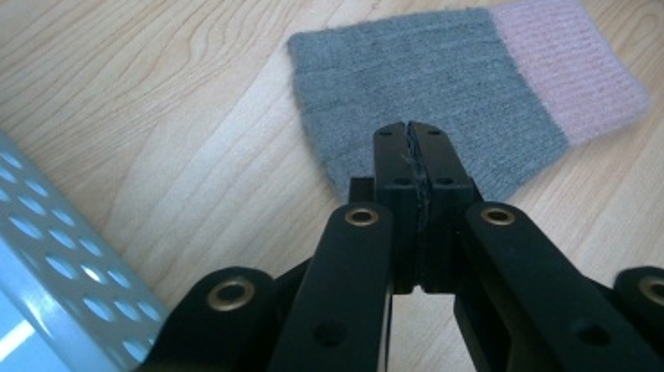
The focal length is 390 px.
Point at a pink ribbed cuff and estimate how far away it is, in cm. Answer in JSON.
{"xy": [594, 97], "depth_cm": 18.5}
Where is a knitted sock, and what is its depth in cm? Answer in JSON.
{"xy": [504, 72], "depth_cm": 18.7}
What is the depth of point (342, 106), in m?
0.177
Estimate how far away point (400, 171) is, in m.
0.089
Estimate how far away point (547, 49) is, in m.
0.193
